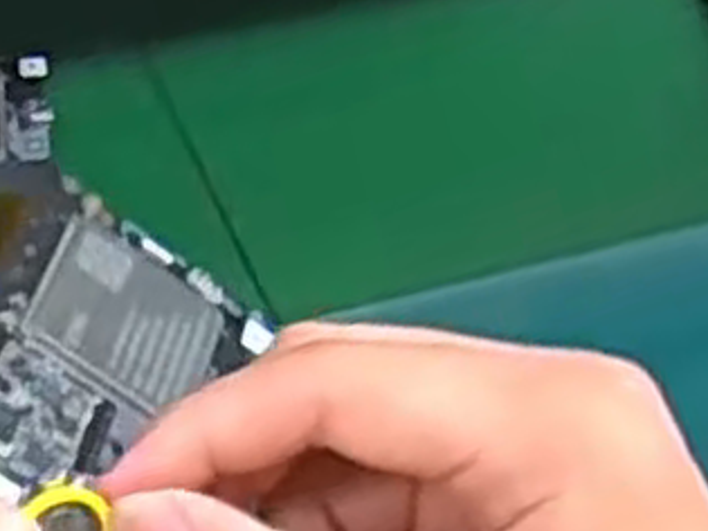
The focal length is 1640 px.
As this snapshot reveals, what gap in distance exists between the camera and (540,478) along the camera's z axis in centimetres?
27.5

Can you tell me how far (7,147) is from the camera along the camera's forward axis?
1.647ft

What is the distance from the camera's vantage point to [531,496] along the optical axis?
27.6cm

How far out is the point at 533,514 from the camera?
27.5 cm

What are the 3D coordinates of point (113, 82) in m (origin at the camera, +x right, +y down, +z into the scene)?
(-0.078, -0.060, 0.532)

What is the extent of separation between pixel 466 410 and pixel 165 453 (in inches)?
2.09

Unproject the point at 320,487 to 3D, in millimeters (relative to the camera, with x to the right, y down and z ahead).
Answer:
(-6, 43, 318)

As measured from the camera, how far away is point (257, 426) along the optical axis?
0.936ft

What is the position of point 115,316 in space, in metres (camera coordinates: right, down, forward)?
(-0.051, 0.011, 0.351)

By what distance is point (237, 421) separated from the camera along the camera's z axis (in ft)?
0.939

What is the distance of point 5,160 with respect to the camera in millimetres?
497

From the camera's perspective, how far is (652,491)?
0.277 m

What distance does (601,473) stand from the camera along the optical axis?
273 millimetres
